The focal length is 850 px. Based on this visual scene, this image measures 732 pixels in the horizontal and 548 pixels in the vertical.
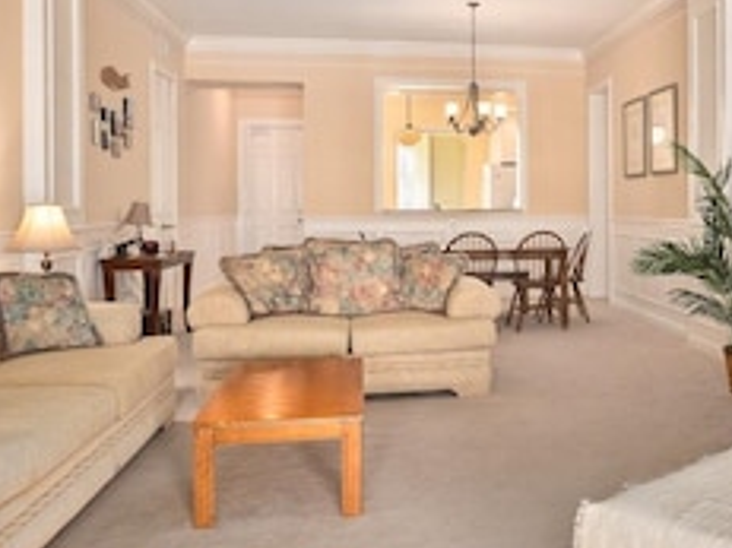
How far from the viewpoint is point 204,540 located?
9.96 ft

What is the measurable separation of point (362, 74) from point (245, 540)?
21.8 feet

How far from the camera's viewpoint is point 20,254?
17.2 ft

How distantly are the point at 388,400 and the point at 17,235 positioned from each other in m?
2.09

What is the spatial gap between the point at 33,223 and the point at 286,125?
215 inches

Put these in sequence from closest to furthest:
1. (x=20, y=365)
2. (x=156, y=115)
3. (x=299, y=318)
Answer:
(x=20, y=365) → (x=299, y=318) → (x=156, y=115)

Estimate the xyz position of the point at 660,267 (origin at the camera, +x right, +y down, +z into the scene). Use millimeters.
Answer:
(1697, -34, 4623)

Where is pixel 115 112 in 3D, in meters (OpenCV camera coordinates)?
(-1.76, -1.22, 6.77)

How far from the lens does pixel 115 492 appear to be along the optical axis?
359cm

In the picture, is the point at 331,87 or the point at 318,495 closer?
the point at 318,495

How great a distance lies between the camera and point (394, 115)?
927 cm

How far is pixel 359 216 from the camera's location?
29.8ft

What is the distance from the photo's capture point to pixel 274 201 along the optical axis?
10171 millimetres

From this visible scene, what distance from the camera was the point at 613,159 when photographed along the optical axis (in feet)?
26.8

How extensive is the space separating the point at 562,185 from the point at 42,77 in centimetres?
540

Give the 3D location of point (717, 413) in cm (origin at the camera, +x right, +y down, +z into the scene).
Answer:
(182, 72, 414)

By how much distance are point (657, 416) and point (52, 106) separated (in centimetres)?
393

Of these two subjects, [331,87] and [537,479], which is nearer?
[537,479]

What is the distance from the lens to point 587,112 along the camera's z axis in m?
8.81

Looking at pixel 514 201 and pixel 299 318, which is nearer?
pixel 299 318

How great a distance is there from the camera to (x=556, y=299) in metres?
7.95

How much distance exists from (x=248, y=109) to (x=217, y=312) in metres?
5.50

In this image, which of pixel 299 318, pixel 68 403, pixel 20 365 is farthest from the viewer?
pixel 299 318
